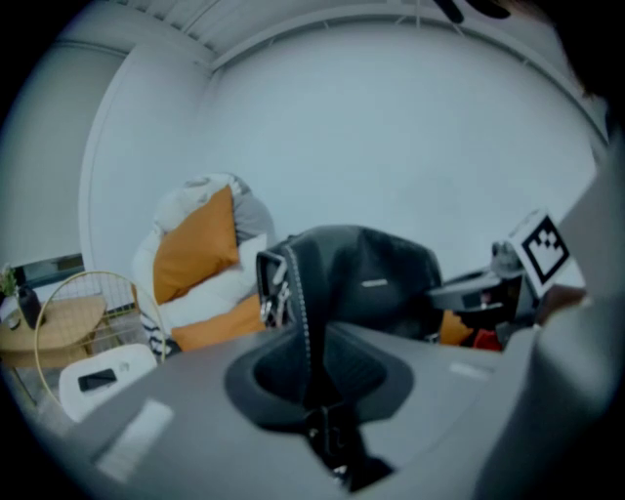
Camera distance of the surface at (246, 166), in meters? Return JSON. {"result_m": 0.818}
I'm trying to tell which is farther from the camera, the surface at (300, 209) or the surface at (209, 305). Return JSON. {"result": "surface at (300, 209)"}
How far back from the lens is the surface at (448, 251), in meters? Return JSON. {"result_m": 0.539}
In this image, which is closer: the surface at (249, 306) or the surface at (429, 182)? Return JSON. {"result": "surface at (249, 306)"}
